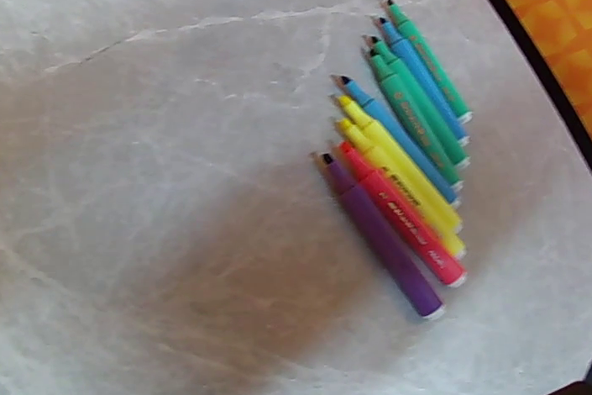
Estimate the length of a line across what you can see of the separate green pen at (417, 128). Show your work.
Physical span ≈ 11.2 cm
Edge pixels: (372, 52), (450, 183)
Apparent span = √((450 − 372)² + (183 − 52)²) = 152 px
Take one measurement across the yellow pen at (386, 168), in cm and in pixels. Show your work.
Physical span ≈ 12.2 cm
Edge pixels: (342, 119), (463, 252)
Apparent span = √((463 − 342)² + (252 − 119)²) = 180 px
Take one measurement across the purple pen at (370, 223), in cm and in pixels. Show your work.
Physical span ≈ 12.5 cm
Edge pixels: (322, 155), (437, 317)
Apparent span = √((437 − 322)² + (317 − 155)²) = 199 px
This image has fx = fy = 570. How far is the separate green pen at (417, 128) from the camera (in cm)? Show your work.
Distance from the camera = focal length × physical span / apparent span = 570 × 11.2 / 152 = 42.0 cm
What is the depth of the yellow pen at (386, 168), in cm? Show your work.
Distance from the camera = focal length × physical span / apparent span = 570 × 12.2 / 180 = 38.6 cm
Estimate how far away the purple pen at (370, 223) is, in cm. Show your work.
Distance from the camera = focal length × physical span / apparent span = 570 × 12.5 / 199 = 35.8 cm
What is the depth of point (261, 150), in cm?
32.1
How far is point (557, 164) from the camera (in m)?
0.575
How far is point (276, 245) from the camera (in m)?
0.301
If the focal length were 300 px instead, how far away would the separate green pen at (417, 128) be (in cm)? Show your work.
Distance from the camera = focal length × physical span / apparent span = 300 × 11.2 / 152 = 22.1 cm
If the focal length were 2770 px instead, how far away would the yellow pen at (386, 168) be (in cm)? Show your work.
Distance from the camera = focal length × physical span / apparent span = 2770 × 12.2 / 180 = 187.7 cm
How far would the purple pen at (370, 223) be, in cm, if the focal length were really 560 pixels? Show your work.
Distance from the camera = focal length × physical span / apparent span = 560 × 12.5 / 199 = 35.2 cm
